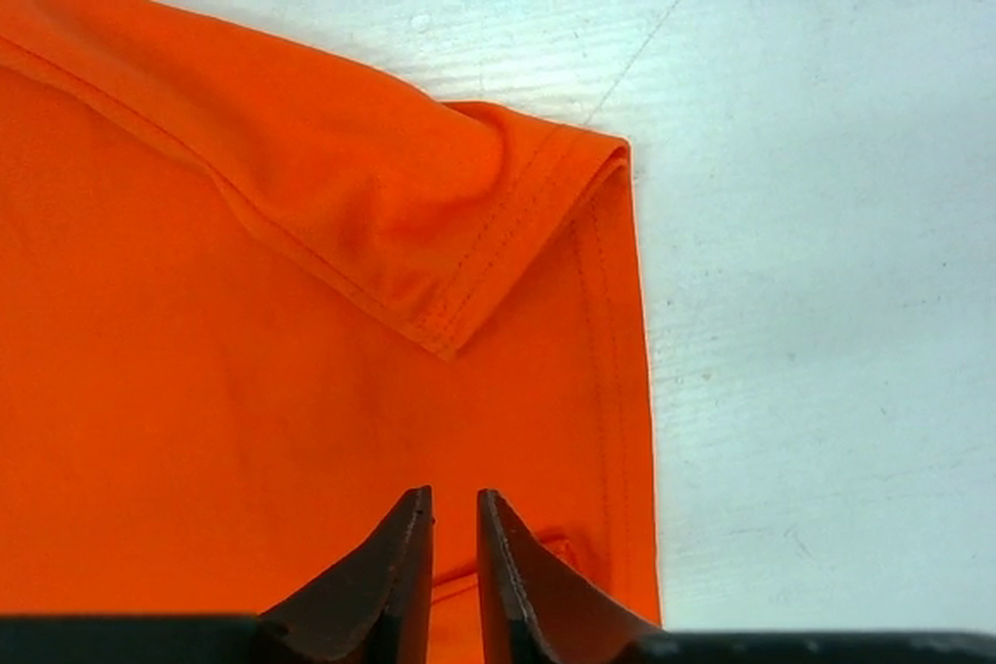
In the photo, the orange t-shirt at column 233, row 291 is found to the left of the gripper.
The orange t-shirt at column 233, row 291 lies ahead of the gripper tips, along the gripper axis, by 0.080 m.
